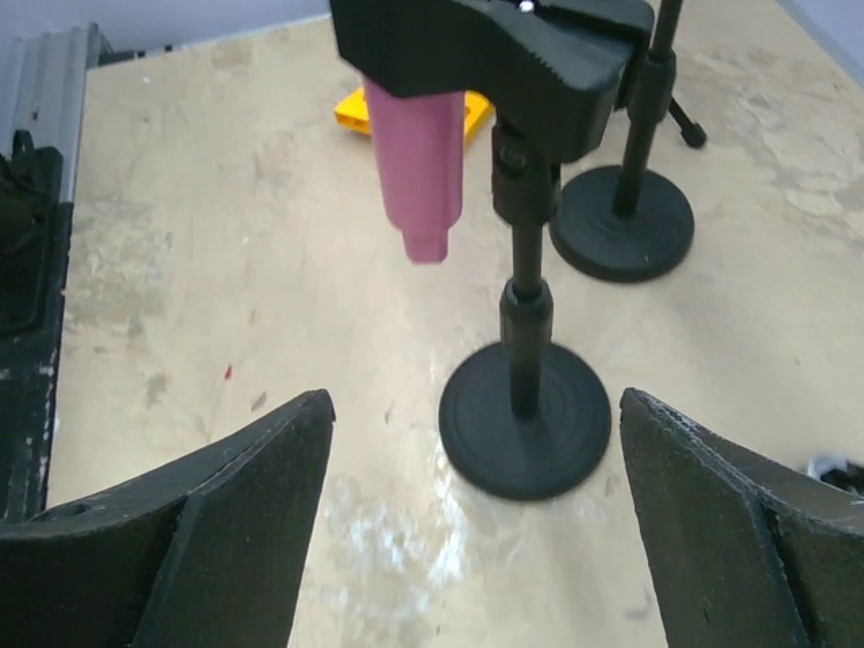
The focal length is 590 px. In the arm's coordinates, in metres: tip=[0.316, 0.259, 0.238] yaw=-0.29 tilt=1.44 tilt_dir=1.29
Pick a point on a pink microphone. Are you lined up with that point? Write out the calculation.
Pink microphone: at (417, 124)
Going straight down, the gripper lands at: (492, 607)
Gap right in the image ≈ -0.016 m
Gap up in the image ≈ 0.098 m
Image right, in the arm's axes = (cos(yaw), sin(yaw)) = (cos(-0.29), sin(-0.29)) = (0.958, -0.286)
Image up, in the arm's axes = (-sin(yaw), cos(yaw)) = (0.286, 0.958)
Move = gap right × image right + gap up × image up = -0.016 × (0.958, -0.286) + 0.098 × (0.286, 0.958) = (0.013, 0.098) m
Target = tip + move = (0.316, 0.259) + (0.013, 0.098) = (0.329, 0.357) m
Distance to move = √(0.013² + 0.098²) = 0.099 m
Lined up (within 0.02 m)? 0.099 ≥ 0.02, so no
